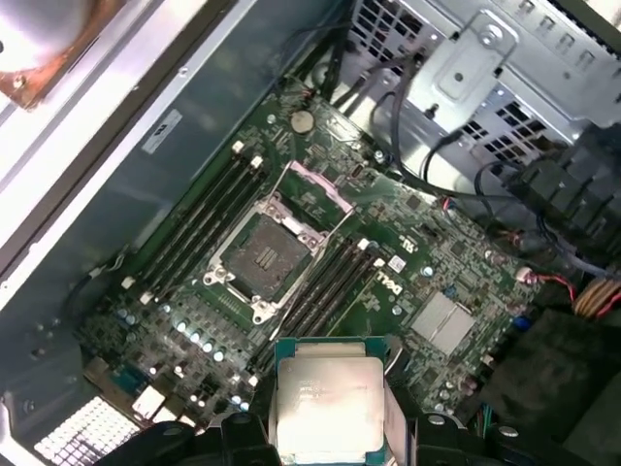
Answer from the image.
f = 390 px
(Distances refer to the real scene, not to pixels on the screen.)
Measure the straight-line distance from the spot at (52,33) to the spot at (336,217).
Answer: 290 mm
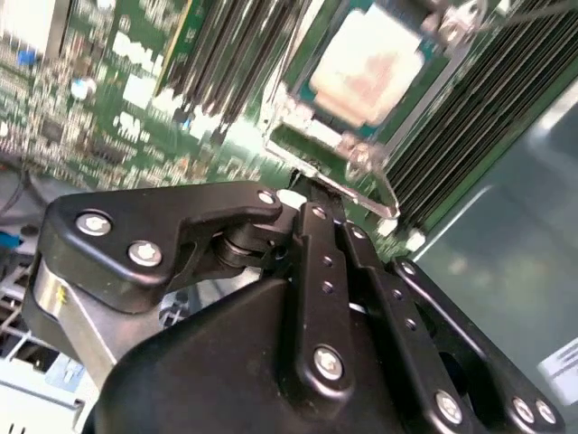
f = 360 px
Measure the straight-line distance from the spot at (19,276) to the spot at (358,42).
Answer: 242 mm
